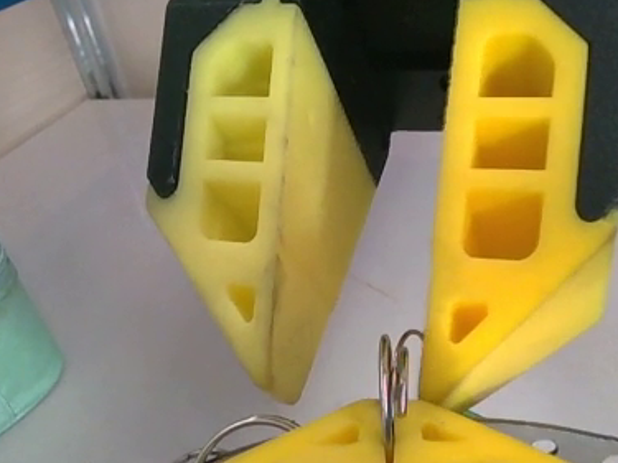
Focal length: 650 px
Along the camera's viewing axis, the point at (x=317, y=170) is 12cm out.
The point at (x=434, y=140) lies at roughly 58cm from the camera.
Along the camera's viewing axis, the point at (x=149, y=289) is 48cm out.
